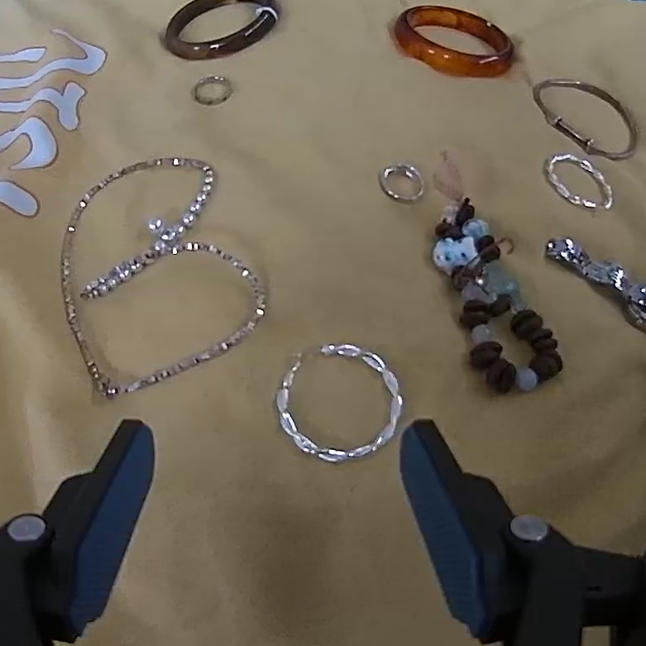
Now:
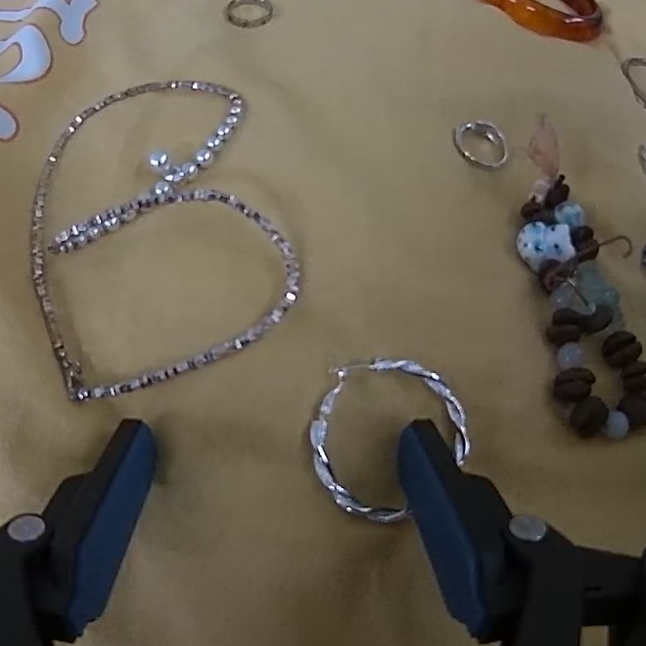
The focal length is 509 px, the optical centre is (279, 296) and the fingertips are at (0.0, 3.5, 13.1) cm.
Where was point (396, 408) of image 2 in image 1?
[343, 379]
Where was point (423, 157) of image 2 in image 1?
[356, 197]
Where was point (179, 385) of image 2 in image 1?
[181, 379]
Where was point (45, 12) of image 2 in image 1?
[43, 104]
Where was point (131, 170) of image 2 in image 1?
[134, 233]
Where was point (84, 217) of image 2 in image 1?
[104, 271]
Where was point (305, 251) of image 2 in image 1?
[268, 279]
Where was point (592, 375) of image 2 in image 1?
[500, 345]
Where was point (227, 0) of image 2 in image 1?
[194, 81]
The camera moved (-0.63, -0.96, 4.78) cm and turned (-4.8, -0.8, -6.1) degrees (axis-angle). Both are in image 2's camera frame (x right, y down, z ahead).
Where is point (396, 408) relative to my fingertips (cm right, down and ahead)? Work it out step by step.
Match in image 1: (343, 379)
Lens distortion: small
Without the rotation = (343, 379) rotated by (4.8, 0.8, 6.1) degrees = (343, 343)
Disparity in y = 343 - 408 = -65 px
Pixels from centre = 343 - 296 = 47 px
Depth = (focal length * move down - pixels from centre * move ahead) / disparity = (509 * (-0.96) - 47 * 4.78) / (-65) = (-488.64 - 224.66) / (-65) = -713.3 / (-65) = 11.0 cm
Right of the camera = (x - centre x) * depth / focal length = (396 - 279) * 11.0 / 509 = 2.5 cm
Down from the camera = (y - centre y) * depth / focal length = (408 - 296) * 11.0 / 509 = 2.4 cm
Offset = (right, down, depth) - fingertips = (2.5, 2.4, 11.0) - (0.0, 3.5, 13.1) = (2.5, -1.1, -2.1) cm
Between the fingers? maybe
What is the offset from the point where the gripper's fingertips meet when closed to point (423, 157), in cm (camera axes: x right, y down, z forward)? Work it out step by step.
Match in image 1: (356, 197)
Lens distortion: too large to triangulate
Estimated depth: about 15.3 cm
Right of the camera: about 4.6 cm
Down from the camera: about -4.4 cm
Offset = (right, down, depth) - fingertips = (4.6, -4.4, 15.3) - (0.0, 3.5, 13.1) = (4.6, -7.9, 2.2) cm
Between the fingers? no
